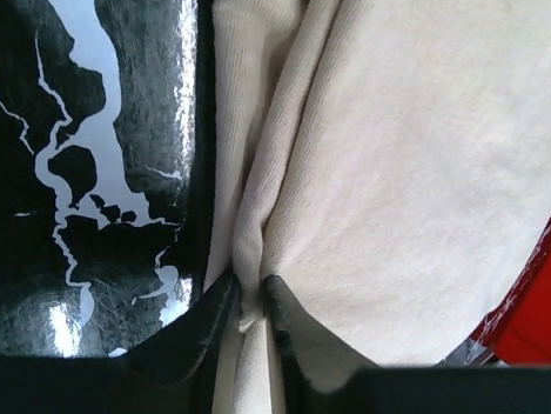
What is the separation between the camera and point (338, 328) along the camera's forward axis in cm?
18.2

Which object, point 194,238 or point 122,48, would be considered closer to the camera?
point 122,48

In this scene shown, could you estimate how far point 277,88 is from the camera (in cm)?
11.5

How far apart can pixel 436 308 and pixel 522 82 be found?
0.362 ft

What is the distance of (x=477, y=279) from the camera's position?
245 millimetres

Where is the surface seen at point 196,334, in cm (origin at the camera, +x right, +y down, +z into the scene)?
(-1.6, 2.5, 8.9)

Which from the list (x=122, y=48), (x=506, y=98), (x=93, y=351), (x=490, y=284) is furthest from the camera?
(x=490, y=284)

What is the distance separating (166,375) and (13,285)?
2.38 inches

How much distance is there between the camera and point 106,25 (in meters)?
0.089

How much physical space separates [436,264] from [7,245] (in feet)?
0.564

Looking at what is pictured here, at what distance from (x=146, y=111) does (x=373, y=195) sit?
0.083 metres

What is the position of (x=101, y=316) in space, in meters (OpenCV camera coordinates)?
(-0.049, 0.031, 0.126)

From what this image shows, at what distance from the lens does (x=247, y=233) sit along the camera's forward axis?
0.413 feet

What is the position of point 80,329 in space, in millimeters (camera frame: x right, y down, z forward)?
(-54, 34, 123)

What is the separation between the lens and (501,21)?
156mm

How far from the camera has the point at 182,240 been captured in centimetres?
13.3

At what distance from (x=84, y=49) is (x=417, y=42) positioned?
93 millimetres

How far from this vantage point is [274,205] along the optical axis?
5.02 inches

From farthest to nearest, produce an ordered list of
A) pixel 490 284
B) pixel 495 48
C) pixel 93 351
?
pixel 490 284
pixel 495 48
pixel 93 351

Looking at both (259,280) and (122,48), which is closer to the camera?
(122,48)

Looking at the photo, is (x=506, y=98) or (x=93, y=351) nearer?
(x=93, y=351)

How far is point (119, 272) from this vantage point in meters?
0.123

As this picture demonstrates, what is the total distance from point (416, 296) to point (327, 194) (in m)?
0.099
